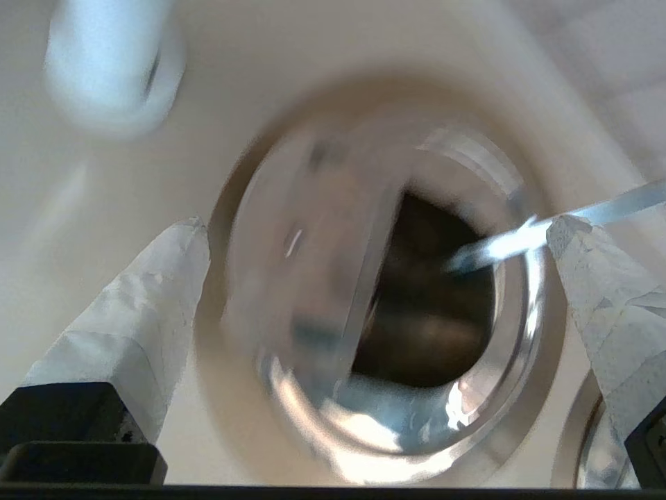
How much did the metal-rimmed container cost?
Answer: I can't tell its price from the photo.
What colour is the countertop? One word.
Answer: Beige
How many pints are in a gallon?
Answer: There are 8 pints in a gallon.
200 mm — is the point at (544, 292) closer than that to the camera?
Answer: no
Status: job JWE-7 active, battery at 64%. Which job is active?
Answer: The active job is JWE-7.
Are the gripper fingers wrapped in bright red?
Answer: No, the wrapping on the gripper fingers is whitish.
